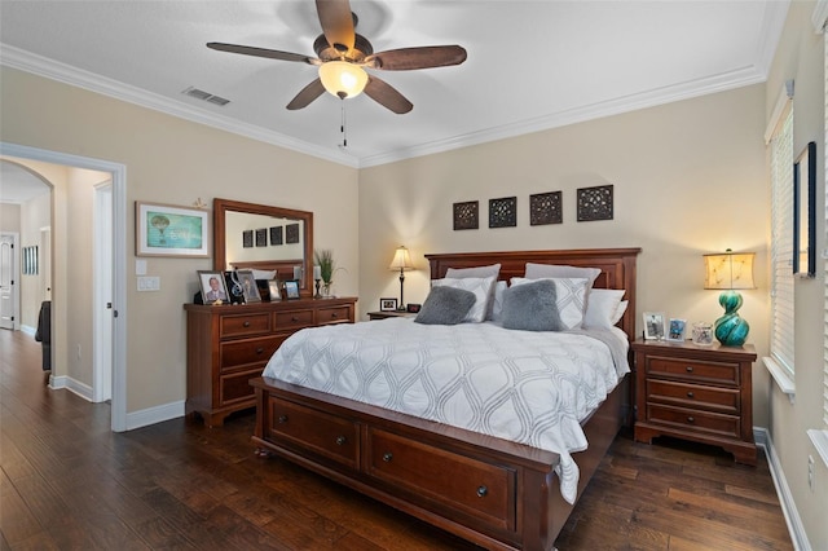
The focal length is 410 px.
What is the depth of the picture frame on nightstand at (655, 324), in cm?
318.6
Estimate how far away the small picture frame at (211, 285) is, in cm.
368.0
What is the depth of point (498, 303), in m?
3.669
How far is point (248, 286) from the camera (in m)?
3.951
